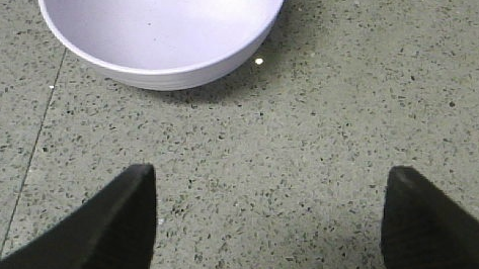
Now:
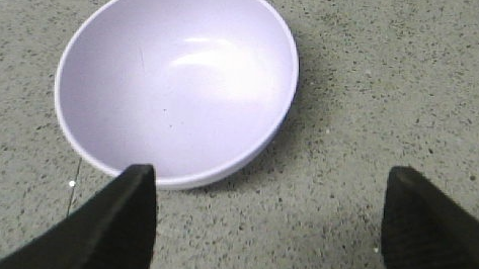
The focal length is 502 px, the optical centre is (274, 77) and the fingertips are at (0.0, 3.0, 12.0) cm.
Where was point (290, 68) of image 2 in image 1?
out of view
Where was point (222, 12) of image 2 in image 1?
out of view
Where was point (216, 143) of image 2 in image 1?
[199, 57]
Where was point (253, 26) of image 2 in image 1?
out of view
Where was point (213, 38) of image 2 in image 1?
out of view
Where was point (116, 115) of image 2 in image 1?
[101, 23]
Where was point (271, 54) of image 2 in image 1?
out of view
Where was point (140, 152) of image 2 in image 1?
[123, 60]
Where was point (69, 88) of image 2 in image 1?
out of view
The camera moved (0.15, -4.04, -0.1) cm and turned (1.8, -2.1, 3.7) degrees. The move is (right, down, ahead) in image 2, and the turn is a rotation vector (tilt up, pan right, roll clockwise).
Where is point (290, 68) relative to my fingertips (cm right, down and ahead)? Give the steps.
In image 1: out of view, so can't triangulate
Estimated depth ~ 27.4 cm
Right of the camera = (x - centre x) * depth / focal length = (290 - 274) * 27.4 / 502 = 0.9 cm
Down from the camera = (y - centre y) * depth / focal length = (68 - 77) * 27.4 / 502 = -0.5 cm
From the fingertips = (right, down, depth) - fingertips = (0.9, -0.5, 27.4) - (0.0, 3.0, 12.0) = (0.9, -3.5, 15.4) cm
Would the fingertips close on that exact spot? no
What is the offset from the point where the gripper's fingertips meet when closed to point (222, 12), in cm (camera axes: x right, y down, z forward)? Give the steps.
In image 1: out of view, so can't triangulate
Estimated depth ~ 31.9 cm
Right of the camera = (x - centre x) * depth / focal length = (222 - 274) * 31.9 / 502 = -3.3 cm
Down from the camera = (y - centre y) * depth / focal length = (12 - 77) * 31.9 / 502 = -4.1 cm
From the fingertips = (right, down, depth) - fingertips = (-3.3, -4.1, 31.9) - (0.0, 3.0, 12.0) = (-3.3, -7.1, 19.9) cm
Would the fingertips close on that exact spot? no
